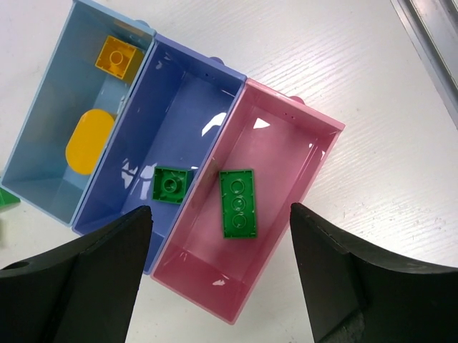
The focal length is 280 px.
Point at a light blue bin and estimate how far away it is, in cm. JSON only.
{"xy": [39, 175], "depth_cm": 26.4}
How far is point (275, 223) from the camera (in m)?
0.263
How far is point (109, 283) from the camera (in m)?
0.097
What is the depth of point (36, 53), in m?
0.298
